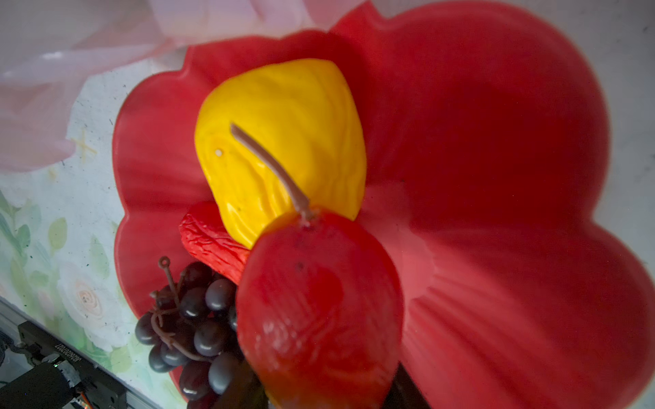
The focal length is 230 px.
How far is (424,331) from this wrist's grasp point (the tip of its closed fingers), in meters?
0.08

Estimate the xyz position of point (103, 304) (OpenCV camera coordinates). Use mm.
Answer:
(-251, 95, 263)

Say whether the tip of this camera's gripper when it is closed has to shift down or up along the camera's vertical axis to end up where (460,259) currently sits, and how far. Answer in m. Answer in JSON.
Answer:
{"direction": "up", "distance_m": 0.029}

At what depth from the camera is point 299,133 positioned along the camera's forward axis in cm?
7.9

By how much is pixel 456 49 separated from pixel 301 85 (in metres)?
0.05

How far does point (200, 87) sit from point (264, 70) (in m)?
0.04

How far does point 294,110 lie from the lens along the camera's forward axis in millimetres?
80

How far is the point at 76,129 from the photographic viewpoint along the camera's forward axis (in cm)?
20.4

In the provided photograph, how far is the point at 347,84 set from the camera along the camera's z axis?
0.09m

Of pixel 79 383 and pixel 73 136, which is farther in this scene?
pixel 79 383

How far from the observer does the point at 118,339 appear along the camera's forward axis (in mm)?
273

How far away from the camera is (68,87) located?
0.636ft

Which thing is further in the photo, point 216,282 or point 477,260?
point 216,282

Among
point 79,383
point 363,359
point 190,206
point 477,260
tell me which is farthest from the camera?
point 79,383

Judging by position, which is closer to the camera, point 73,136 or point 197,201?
point 197,201

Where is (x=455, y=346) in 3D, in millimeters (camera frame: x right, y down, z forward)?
(74, 67, 127)

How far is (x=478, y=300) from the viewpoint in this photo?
11.4cm

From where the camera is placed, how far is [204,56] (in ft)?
0.32

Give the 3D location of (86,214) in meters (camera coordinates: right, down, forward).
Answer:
(-0.236, -0.002, 0.230)

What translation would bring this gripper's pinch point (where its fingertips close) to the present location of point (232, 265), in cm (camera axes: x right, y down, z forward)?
(-4.8, -2.5, 3.3)

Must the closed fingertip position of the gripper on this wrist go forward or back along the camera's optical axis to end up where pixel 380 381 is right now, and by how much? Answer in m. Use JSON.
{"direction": "back", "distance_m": 0.033}

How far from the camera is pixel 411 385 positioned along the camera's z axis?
0.06 metres

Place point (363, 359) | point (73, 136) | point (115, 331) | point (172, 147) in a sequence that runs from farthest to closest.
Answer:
1. point (115, 331)
2. point (73, 136)
3. point (172, 147)
4. point (363, 359)

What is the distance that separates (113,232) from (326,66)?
0.847ft

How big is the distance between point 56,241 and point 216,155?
0.32 m

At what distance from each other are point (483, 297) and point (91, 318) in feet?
1.33
